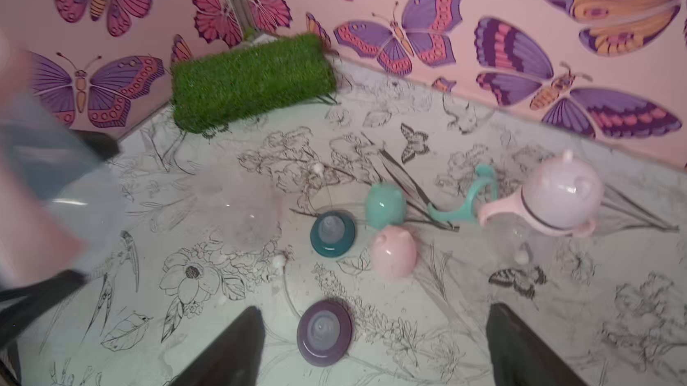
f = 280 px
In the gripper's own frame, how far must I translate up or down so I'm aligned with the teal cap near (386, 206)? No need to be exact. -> 6 inches down
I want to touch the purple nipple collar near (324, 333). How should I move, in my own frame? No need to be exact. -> 2 inches left / 9 inches down / 6 inches forward
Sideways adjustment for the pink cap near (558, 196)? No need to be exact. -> 7 inches right
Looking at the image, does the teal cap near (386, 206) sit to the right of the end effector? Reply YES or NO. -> YES
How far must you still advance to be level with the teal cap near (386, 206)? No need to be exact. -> About 11 inches
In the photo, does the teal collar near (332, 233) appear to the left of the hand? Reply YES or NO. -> YES
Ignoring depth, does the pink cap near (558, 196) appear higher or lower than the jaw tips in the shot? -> Higher
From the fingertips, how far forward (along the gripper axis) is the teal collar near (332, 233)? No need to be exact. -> About 10 inches
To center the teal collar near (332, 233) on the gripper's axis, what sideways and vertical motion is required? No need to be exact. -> 2 inches left / 7 inches down
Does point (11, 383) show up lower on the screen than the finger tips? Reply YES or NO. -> YES
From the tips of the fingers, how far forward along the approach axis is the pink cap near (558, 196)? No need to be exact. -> About 7 inches
